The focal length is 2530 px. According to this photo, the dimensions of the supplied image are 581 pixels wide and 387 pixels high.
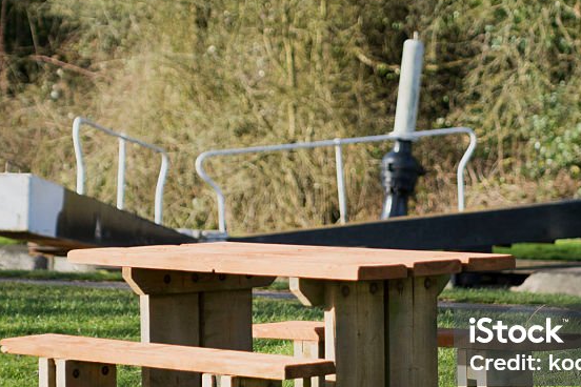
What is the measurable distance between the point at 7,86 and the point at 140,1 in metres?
4.12

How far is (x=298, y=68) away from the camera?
1280 inches

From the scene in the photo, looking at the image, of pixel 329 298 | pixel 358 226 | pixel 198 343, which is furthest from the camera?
pixel 358 226

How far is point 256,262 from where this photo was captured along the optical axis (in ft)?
31.3

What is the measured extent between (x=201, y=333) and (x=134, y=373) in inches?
104

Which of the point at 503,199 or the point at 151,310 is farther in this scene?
the point at 503,199

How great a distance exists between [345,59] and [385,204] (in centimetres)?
965

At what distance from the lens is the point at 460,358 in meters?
10.7

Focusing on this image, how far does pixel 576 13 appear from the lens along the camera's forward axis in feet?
102

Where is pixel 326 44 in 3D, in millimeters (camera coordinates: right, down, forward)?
(465, -1908, 32414)

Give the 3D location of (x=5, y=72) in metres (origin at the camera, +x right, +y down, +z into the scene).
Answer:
(-4.33, -1.85, 38.59)

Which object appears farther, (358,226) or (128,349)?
(358,226)

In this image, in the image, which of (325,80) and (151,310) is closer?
(151,310)

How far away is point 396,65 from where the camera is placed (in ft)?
109

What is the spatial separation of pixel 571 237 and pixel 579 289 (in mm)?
4450

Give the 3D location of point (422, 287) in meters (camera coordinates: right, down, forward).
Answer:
(0.52, 0.37, 9.98)

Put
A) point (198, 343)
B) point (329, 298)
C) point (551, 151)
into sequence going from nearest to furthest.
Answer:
1. point (329, 298)
2. point (198, 343)
3. point (551, 151)

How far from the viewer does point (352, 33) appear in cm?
3256

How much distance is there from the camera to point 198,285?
11.3 meters

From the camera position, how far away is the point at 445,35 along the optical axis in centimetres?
3342

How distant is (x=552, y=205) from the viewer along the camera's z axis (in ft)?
61.5

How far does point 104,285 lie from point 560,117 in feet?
33.9

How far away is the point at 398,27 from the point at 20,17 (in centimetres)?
879
